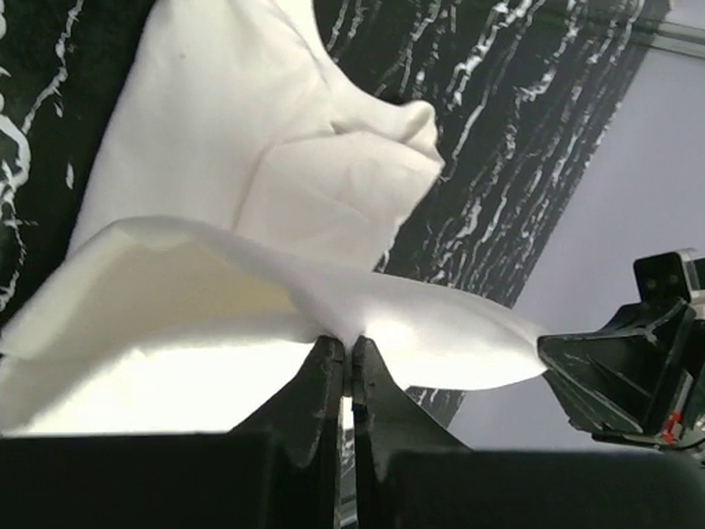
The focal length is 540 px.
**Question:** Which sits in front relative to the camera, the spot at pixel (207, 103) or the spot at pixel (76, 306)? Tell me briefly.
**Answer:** The spot at pixel (76, 306) is closer.

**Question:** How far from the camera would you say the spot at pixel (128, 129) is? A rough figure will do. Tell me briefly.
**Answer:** Approximately 0.23 m.

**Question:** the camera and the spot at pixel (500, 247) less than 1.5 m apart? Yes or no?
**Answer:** Yes

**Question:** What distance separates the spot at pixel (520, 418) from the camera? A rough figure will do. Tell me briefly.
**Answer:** Close to 0.78 m.

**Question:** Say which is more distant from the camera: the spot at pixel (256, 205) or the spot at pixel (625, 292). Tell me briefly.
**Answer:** The spot at pixel (625, 292) is the more distant one.

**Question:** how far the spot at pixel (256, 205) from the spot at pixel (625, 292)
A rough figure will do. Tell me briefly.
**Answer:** I get 0.61 m.

